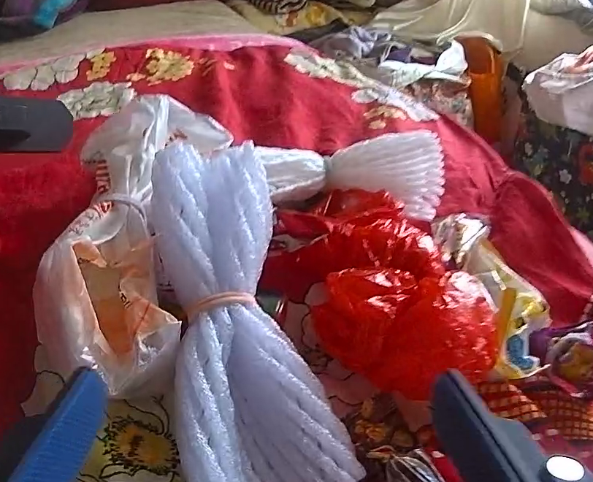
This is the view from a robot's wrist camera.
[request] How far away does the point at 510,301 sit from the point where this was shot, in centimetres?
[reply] 18.9
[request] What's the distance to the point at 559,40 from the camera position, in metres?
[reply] 1.340
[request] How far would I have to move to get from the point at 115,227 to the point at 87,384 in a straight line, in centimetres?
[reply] 8.9
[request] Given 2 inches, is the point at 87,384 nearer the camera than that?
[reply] No
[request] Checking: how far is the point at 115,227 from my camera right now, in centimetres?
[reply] 17.2
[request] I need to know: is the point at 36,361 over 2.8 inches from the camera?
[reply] Yes
